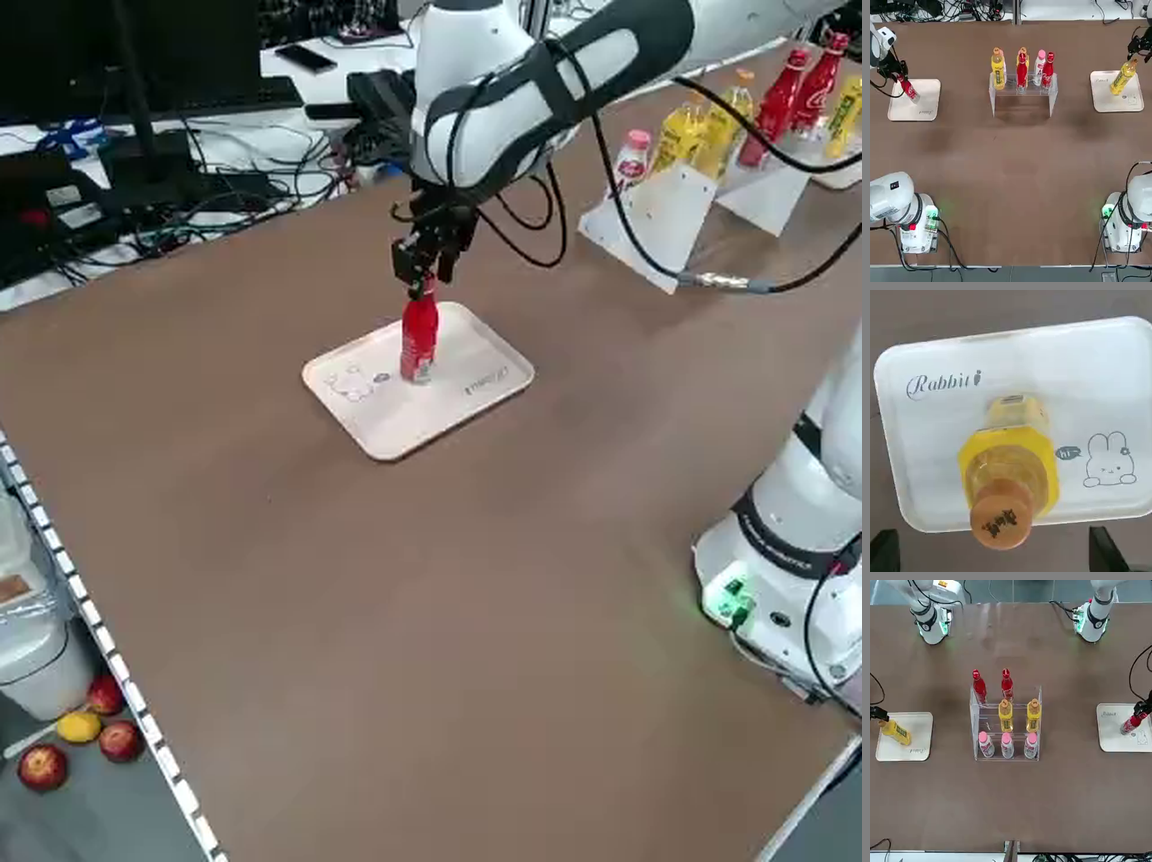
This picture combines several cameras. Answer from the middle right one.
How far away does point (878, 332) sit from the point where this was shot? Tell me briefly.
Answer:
13.8 inches.
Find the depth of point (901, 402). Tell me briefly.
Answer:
Depth: 14.4 inches.
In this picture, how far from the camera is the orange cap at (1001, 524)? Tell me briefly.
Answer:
Approximately 5.9 inches.
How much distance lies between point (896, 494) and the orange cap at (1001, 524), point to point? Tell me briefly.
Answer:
11.0 inches
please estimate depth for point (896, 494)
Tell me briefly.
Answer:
Roughly 15.5 inches from the viewpoint.
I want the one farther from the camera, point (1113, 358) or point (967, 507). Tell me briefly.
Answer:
Point (967, 507) is farther.
